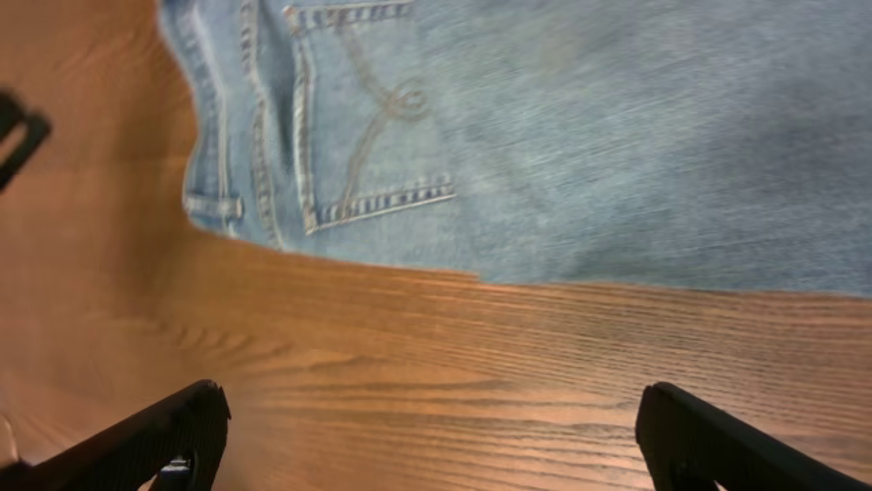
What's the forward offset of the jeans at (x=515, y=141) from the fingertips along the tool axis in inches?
Approximately 7 inches
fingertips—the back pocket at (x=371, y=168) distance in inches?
Approximately 9 inches
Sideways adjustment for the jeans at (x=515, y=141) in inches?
2 inches right
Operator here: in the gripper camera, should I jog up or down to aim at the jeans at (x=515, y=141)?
Up
